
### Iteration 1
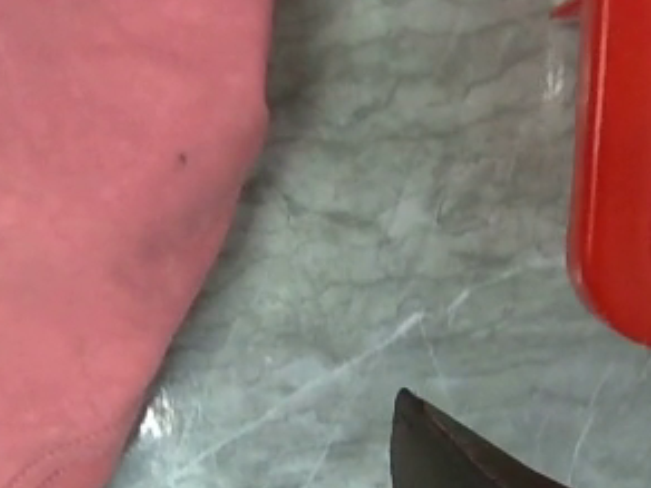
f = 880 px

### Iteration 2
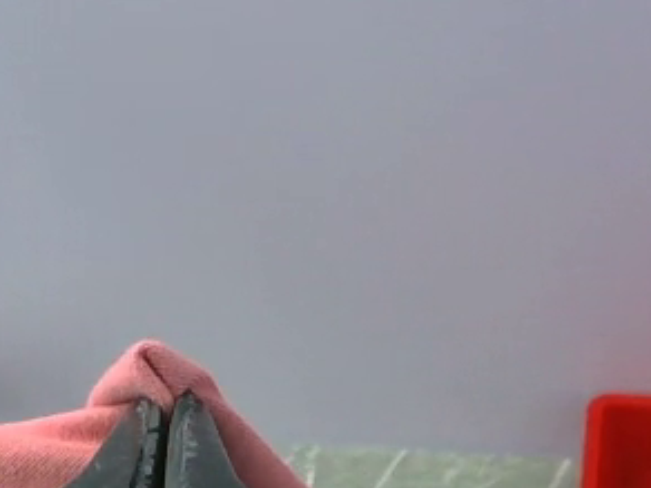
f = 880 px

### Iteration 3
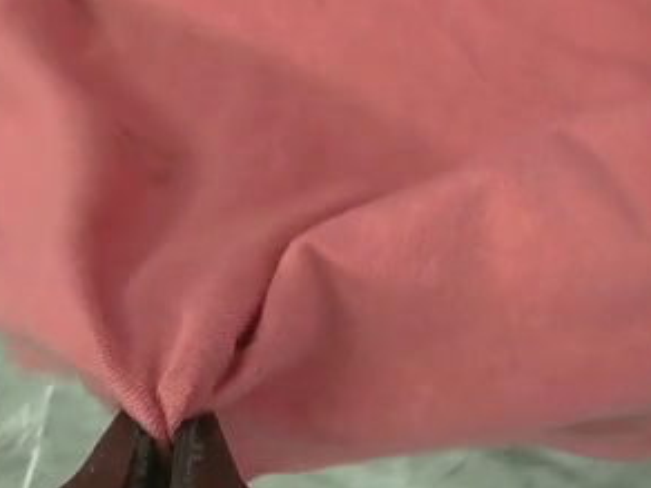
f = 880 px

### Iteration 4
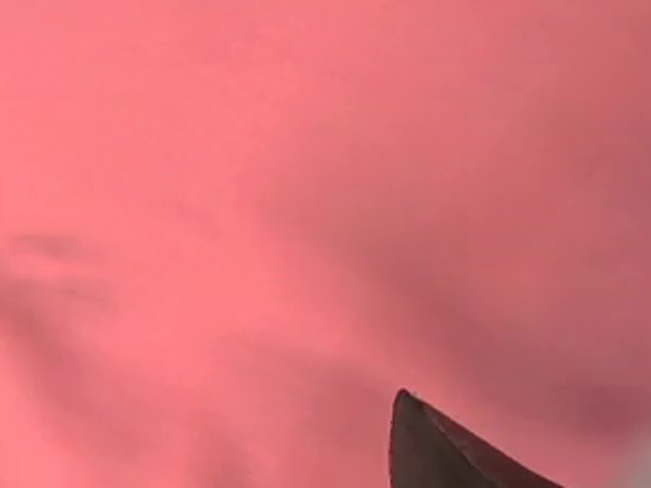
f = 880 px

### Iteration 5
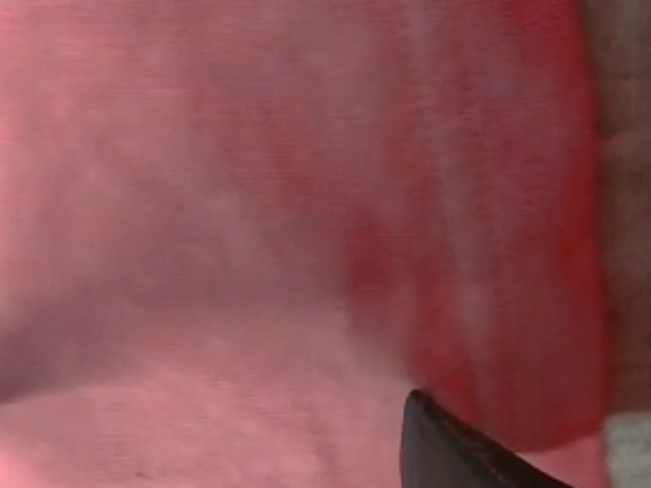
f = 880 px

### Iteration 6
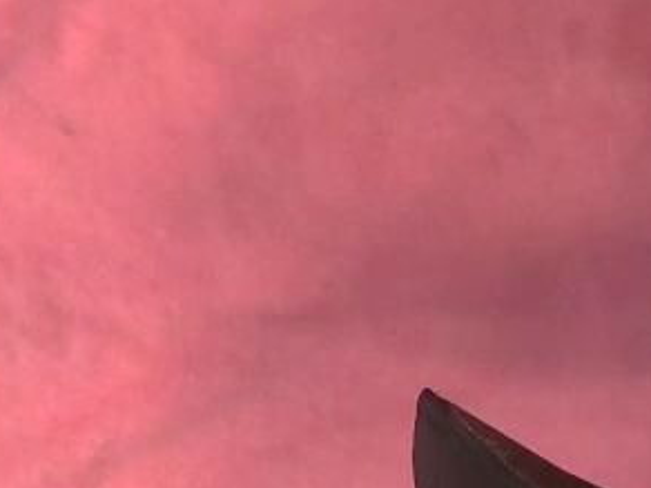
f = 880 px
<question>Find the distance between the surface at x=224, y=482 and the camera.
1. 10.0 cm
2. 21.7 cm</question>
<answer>2</answer>
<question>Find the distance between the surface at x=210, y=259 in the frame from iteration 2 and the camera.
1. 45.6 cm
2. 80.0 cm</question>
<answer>2</answer>
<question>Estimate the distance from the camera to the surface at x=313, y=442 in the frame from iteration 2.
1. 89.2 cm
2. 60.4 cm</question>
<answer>1</answer>
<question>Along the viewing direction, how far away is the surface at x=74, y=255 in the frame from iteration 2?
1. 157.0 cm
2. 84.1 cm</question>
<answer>2</answer>
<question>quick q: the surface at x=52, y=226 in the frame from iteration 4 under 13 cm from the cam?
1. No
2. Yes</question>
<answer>1</answer>
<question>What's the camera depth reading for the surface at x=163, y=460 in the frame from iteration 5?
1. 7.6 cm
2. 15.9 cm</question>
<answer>2</answer>
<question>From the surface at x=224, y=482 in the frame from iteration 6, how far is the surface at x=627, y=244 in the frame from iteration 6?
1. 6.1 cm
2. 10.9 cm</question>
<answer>2</answer>
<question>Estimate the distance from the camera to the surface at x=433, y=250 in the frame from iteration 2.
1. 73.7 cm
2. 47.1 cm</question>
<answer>1</answer>
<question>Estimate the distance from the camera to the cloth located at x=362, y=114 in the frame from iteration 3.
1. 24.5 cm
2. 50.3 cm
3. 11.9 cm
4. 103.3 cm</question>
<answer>1</answer>
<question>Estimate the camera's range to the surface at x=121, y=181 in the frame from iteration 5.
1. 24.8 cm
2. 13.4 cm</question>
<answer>2</answer>
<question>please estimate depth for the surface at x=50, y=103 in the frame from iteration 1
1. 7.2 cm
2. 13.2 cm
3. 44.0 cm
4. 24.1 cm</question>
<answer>4</answer>
